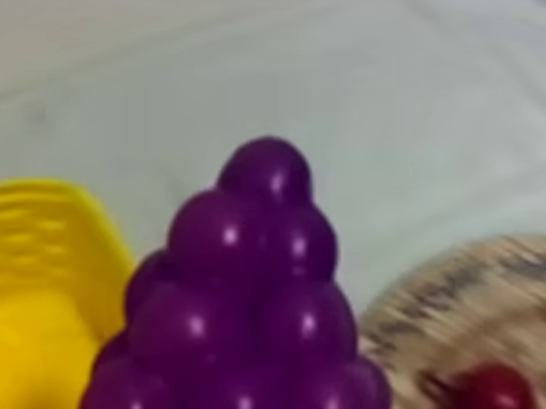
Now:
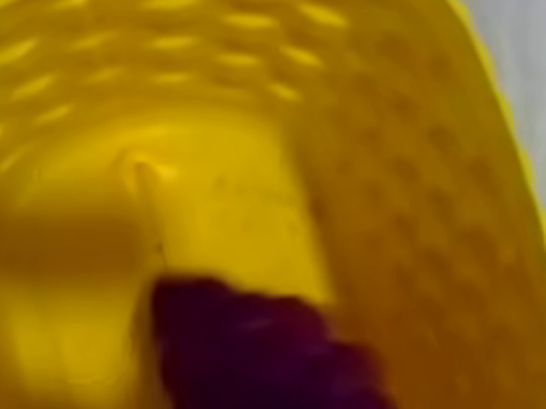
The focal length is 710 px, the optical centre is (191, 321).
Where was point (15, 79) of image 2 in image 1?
out of view
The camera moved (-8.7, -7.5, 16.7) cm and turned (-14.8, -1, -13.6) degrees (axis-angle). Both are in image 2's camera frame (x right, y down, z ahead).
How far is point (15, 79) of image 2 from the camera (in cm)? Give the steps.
In image 1: out of view, so can't triangulate
Estimated depth: about 22.0 cm
